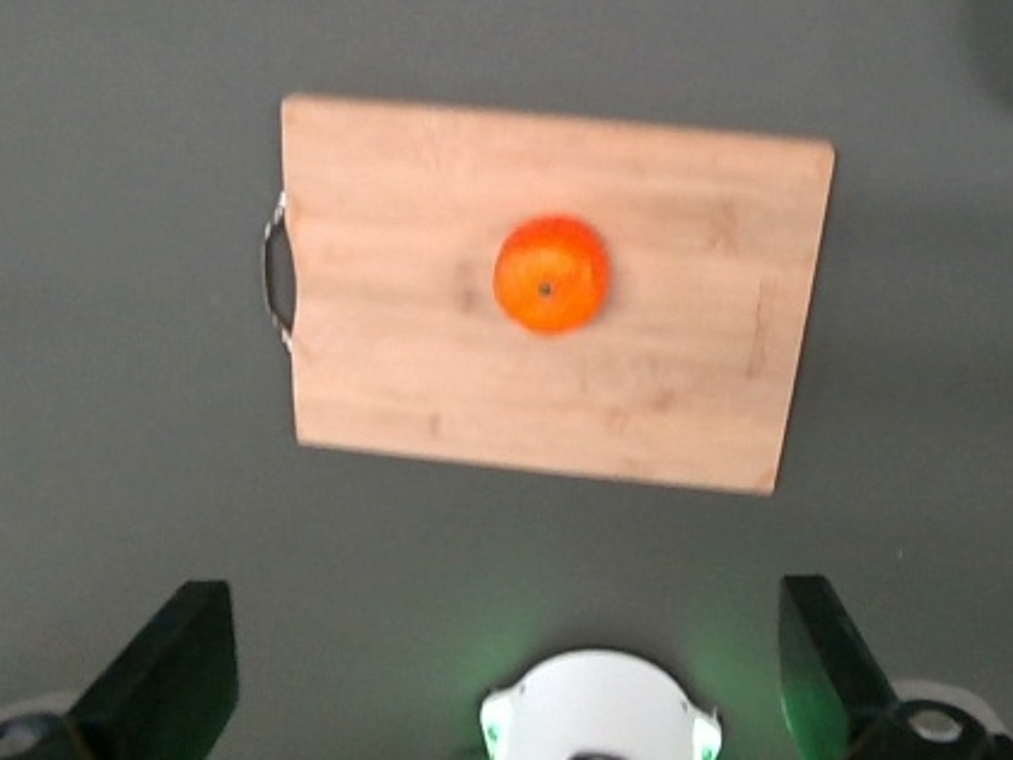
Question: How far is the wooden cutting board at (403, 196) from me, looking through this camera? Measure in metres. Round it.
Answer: Roughly 0.58 m.

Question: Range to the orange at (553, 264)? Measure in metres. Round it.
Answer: Close to 0.52 m.

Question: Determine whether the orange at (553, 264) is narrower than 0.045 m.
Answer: No

